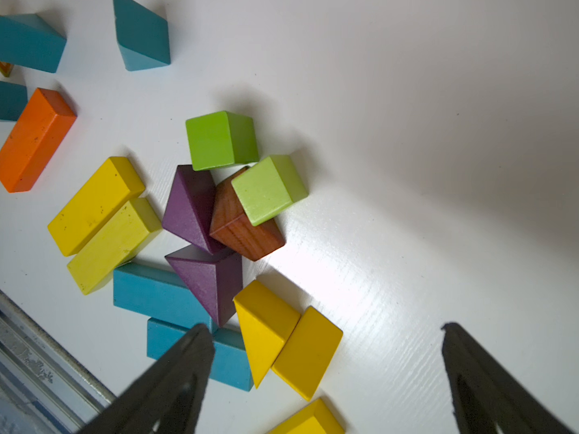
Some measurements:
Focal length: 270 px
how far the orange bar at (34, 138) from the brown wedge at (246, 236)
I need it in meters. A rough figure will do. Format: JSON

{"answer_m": 0.20}

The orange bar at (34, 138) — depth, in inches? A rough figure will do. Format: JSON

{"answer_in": 9}

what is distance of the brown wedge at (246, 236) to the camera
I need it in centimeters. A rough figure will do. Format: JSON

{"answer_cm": 17}

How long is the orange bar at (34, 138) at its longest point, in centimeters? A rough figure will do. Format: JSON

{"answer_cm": 9}

